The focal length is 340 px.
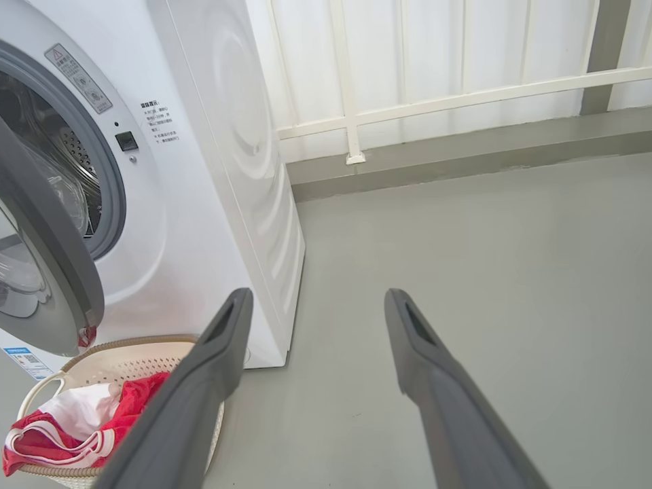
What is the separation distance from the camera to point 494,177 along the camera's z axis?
45.63 inches

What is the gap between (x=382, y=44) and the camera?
1193 mm

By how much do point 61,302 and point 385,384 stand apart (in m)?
0.50

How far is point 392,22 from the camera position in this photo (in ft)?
3.79

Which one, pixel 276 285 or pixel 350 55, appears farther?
pixel 350 55

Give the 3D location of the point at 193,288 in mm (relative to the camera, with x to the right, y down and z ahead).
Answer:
(-221, 73, 540)

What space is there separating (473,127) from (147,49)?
1.35 meters

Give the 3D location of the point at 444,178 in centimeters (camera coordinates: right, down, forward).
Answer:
(42.6, -23.7, 122.6)

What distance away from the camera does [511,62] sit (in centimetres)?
120.2

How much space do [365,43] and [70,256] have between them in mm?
1213

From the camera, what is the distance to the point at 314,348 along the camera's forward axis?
27.34 inches

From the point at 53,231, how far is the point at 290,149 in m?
1.17

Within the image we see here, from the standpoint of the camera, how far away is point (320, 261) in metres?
0.96

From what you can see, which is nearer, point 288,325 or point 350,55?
point 288,325

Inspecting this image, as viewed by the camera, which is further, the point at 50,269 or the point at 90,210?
the point at 90,210

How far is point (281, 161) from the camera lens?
82.3 cm

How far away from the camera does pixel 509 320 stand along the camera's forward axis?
0.66 m

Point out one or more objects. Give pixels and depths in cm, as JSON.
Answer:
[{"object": "white railing", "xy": [484, 97], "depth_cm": 122.6}, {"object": "cream perforated basket", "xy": [139, 357], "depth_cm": 62.8}, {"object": "white washing machine", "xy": [213, 204], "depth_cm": 45.3}]
